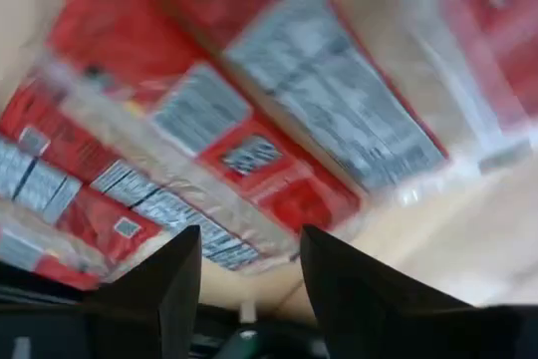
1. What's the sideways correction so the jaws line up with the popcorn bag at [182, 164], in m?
0.031 meters left
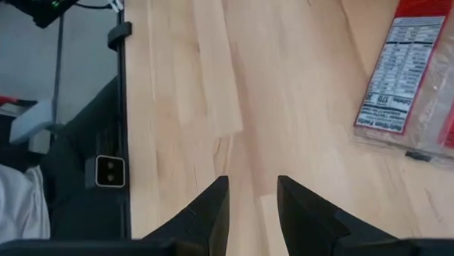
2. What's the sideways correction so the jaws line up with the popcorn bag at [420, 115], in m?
0.145 meters right
